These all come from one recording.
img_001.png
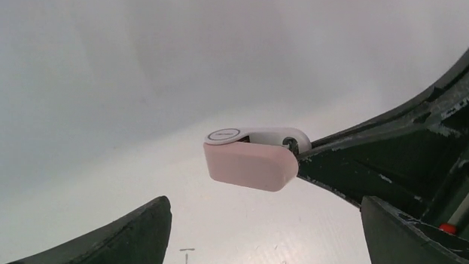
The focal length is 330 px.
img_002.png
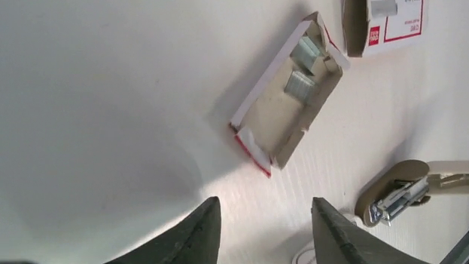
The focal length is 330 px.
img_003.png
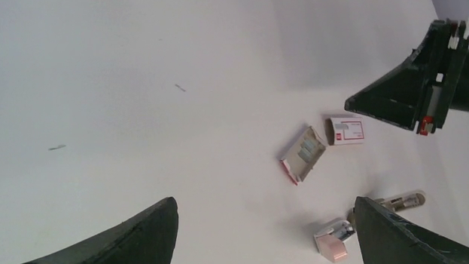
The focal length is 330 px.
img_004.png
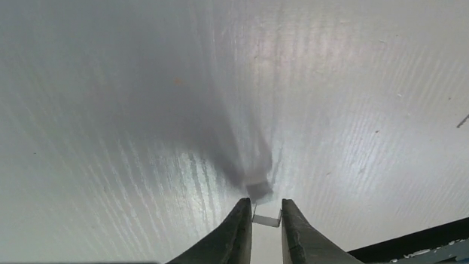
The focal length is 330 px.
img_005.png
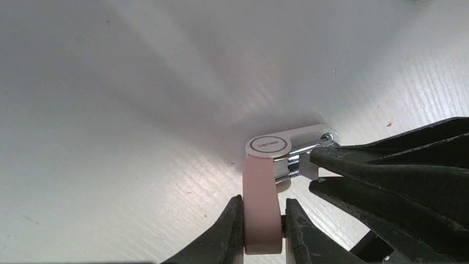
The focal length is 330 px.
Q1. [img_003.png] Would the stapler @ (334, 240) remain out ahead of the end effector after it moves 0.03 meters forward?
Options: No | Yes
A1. Yes

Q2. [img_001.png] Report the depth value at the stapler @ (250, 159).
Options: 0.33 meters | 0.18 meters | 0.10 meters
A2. 0.18 meters

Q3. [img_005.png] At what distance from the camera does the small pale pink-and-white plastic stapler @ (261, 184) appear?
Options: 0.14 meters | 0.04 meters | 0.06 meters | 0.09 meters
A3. 0.14 meters

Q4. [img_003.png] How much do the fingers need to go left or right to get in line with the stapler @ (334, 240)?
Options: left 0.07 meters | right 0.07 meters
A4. right 0.07 meters

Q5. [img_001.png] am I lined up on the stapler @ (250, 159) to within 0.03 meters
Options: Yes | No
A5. Yes

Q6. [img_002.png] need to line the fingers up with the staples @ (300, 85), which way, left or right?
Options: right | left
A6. right

